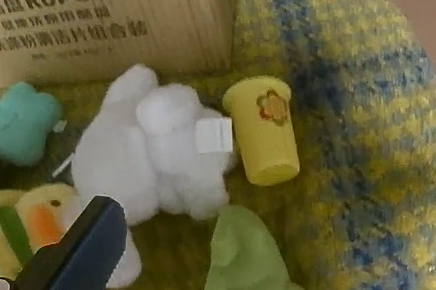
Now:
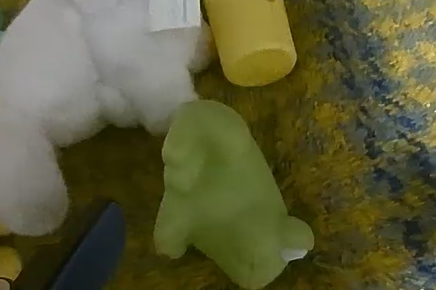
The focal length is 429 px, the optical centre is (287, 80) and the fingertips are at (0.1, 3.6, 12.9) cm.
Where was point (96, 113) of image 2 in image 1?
[155, 205]
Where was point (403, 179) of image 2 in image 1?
[373, 256]
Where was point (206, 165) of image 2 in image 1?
[239, 251]
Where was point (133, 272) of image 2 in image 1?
out of view
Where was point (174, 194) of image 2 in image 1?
[216, 268]
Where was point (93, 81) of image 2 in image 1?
[154, 182]
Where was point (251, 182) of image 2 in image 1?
[267, 261]
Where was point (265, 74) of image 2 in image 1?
[276, 177]
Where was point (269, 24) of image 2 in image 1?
[281, 145]
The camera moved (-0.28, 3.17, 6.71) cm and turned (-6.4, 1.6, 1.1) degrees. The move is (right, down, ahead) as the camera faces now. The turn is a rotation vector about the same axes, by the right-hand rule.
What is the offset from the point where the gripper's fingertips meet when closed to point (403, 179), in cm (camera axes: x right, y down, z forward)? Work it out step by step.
Same point in image 1: (373, 256)
Lens distortion: too large to triangulate
Depth by eye ≈ 15.6 cm
Right of the camera ≈ 4.4 cm
Down from the camera ≈ 3.8 cm
From the fingertips = (right, down, depth) - fingertips = (4.4, 3.8, 15.6) - (0.1, 3.6, 12.9) = (4.3, 0.2, 2.7) cm
Is that point where the fingertips would close? no
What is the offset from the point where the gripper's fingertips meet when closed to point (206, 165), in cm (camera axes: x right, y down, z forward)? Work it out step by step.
Same point in image 1: (239, 251)
Lens distortion: too large to triangulate
Depth by eye ≈ 11.8 cm
Right of the camera = (x - centre x) · depth / focal length = (206 - 287) · 11.8 / 429 = -2.2 cm
Down from the camera = (y - centre y) · depth / focal length = (165 - 80) · 11.8 / 429 = 2.3 cm
From the fingertips = (right, down, depth) - fingertips = (-2.2, 2.3, 11.8) - (0.1, 3.6, 12.9) = (-2.3, -1.3, -1.1) cm
Is that point where the fingertips would close? maybe
